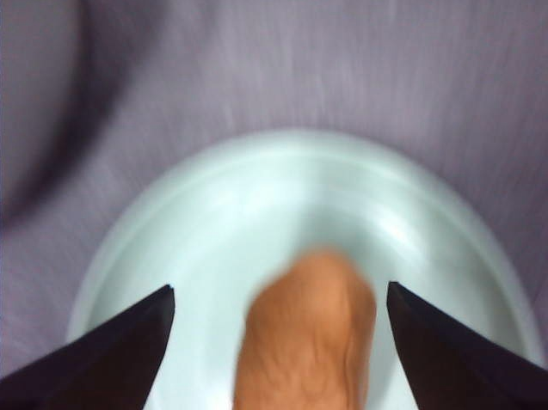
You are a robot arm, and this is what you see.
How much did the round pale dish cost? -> Can't tell from the photo.
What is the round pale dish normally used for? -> Holding or serving food.
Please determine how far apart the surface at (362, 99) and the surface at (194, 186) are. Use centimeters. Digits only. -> 10.1
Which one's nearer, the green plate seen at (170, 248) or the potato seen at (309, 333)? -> potato
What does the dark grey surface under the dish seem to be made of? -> Probably fabric, but it's blurry.
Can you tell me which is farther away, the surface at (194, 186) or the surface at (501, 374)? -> surface at (194, 186)
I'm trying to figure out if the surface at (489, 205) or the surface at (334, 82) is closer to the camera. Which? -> surface at (489, 205)
